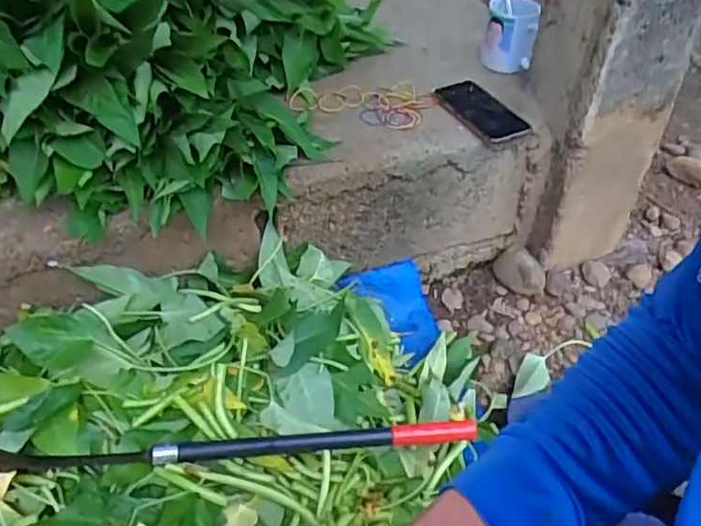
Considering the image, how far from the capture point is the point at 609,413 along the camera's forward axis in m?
0.38

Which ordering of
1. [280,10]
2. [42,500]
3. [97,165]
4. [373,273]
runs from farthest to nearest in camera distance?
[373,273], [280,10], [97,165], [42,500]

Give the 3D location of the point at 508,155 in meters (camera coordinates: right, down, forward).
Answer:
(0.239, -0.162, 0.950)

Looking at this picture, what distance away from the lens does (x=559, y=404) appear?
1.283 ft

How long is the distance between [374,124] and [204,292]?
1.118ft

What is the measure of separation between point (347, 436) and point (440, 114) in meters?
0.48

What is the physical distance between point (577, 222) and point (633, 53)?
0.29 meters

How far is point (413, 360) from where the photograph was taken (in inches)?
37.87

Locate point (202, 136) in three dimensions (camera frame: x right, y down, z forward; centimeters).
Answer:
(-17.4, -14.8, 75.1)

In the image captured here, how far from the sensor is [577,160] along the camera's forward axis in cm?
93.1

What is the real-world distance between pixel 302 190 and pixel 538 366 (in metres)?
0.44

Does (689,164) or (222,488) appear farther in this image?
(689,164)

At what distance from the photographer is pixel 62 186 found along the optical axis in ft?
2.38

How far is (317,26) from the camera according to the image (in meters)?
0.92

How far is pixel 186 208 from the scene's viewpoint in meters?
0.79

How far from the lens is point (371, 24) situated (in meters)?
1.06

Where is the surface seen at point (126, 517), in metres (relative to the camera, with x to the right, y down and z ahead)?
(-0.223, 0.254, 0.646)

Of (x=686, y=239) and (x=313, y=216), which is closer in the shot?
(x=313, y=216)

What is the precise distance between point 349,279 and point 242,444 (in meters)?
0.34

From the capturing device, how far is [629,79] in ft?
2.85

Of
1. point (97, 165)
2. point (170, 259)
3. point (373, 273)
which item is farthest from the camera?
point (373, 273)

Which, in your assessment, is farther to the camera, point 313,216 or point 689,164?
point 689,164

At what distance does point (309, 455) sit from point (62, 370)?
12.13 inches
